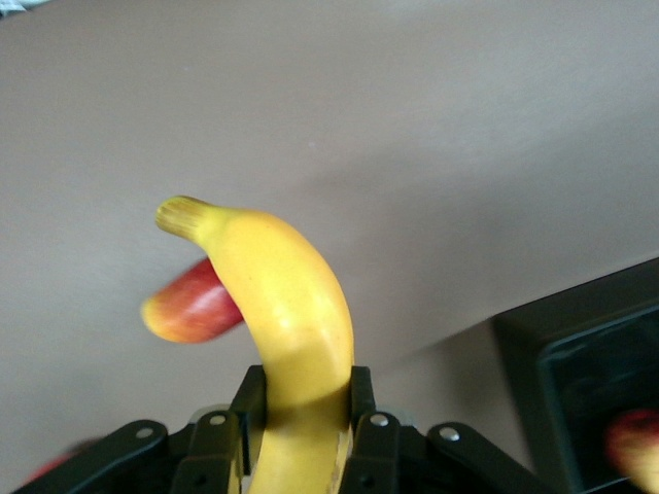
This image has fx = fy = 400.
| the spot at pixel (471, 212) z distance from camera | 0.383 metres |
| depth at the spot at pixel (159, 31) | 0.346 metres |
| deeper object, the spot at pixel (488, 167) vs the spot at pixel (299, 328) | The spot at pixel (488, 167) |
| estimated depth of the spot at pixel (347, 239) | 0.378 metres |
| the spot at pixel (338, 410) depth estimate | 0.146 metres |
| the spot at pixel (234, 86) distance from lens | 0.355 metres |
